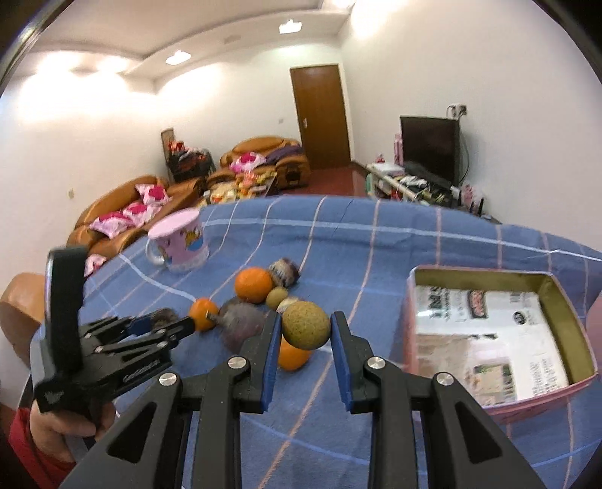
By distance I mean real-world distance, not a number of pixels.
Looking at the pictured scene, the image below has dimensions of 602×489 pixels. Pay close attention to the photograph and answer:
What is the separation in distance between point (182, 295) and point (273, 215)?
0.20 metres

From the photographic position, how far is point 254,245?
1.245ft

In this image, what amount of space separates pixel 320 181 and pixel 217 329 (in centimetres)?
355.5

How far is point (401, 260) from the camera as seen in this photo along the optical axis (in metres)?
0.28

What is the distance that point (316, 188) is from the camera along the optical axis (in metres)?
3.20

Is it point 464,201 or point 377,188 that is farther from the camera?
point 377,188

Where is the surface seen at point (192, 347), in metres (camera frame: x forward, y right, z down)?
(0.226, -0.125, 0.099)

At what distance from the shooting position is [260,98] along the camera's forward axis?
337.4cm

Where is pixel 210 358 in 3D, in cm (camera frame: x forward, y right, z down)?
(21.1, -9.6, 10.3)

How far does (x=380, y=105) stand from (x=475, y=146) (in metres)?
1.75

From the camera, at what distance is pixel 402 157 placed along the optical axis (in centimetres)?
192.9

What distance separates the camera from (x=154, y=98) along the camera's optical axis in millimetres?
2989

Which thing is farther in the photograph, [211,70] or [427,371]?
[211,70]

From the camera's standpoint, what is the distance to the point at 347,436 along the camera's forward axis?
0.13m

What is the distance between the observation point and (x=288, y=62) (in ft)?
9.96

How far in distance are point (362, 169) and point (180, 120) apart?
11.656ft
